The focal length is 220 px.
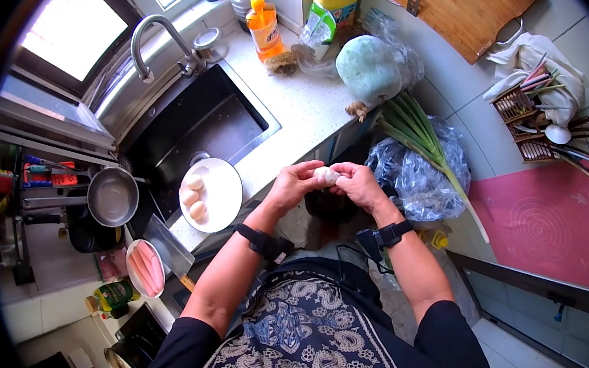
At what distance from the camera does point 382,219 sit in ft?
1.212

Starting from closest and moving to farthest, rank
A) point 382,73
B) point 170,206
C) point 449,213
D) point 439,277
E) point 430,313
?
point 430,313 → point 439,277 → point 382,73 → point 449,213 → point 170,206

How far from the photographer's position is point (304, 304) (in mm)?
311

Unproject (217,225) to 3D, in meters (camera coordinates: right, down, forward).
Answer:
(-0.210, 0.110, 0.553)

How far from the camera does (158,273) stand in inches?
21.29

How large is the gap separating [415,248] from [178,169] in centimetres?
91.0

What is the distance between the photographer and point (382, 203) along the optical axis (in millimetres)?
373

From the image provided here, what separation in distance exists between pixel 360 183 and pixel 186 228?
50.6cm

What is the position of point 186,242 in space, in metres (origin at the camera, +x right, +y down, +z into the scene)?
(-0.328, 0.168, 0.581)

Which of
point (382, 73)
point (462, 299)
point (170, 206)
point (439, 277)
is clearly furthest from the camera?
point (462, 299)

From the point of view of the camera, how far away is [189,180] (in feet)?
1.854

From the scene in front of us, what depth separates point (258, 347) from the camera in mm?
204

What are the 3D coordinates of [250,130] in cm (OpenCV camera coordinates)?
(-17.4, -21.1, 82.6)

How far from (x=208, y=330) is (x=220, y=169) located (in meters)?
0.418

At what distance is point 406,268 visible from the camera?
0.318 m

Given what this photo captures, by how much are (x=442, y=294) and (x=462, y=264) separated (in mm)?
1145

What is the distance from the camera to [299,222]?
1312 mm

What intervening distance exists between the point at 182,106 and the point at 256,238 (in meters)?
0.647

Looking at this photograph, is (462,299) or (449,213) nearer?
(449,213)

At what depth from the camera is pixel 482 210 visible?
2.075 feet

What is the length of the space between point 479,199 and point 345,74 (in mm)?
697

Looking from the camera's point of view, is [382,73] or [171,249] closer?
[382,73]

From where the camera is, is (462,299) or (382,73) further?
(462,299)
